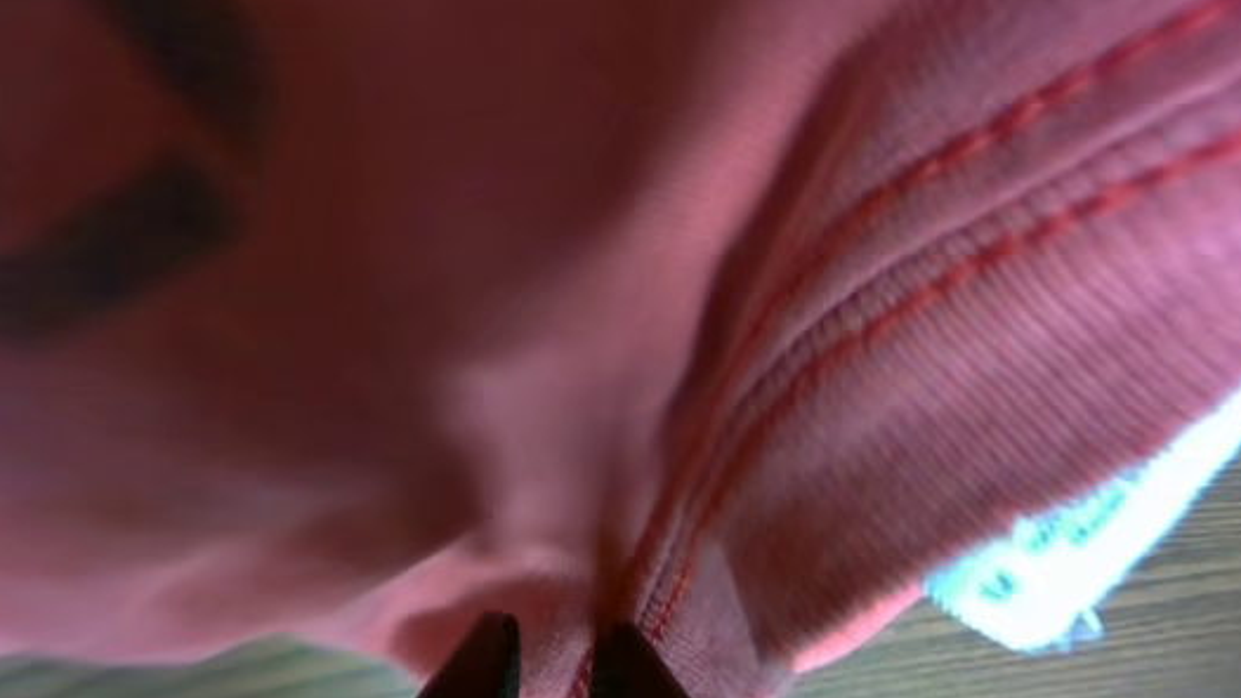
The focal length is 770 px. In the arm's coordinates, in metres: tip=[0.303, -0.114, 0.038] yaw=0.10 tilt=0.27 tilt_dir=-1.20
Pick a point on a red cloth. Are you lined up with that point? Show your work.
Red cloth: at (409, 291)
Going straight down, the gripper lands at: (538, 387)
Gap right in the image ~ -0.019 m
Gap up in the image ~ 0.022 m
Image right, in the arm's axes = (cos(yaw), sin(yaw)) = (cos(0.10), sin(0.10)) = (0.995, 0.100)
Image up, in the arm's axes = (-sin(yaw), cos(yaw)) = (-0.100, 0.995)
Move = gap right * image right + gap up * image up = -0.019 * (0.995, 0.100) + 0.022 * (-0.100, 0.995) = (-0.021, 0.020) m
New position = tip + move = (0.303, -0.114) + (-0.021, 0.020) = (0.282, -0.094) m
Distance to move = sqrt((-0.021)**2 + 0.020**2) = 0.029 m
Lined up (within 0.02 m)? 0.029 >= 0.02, so no
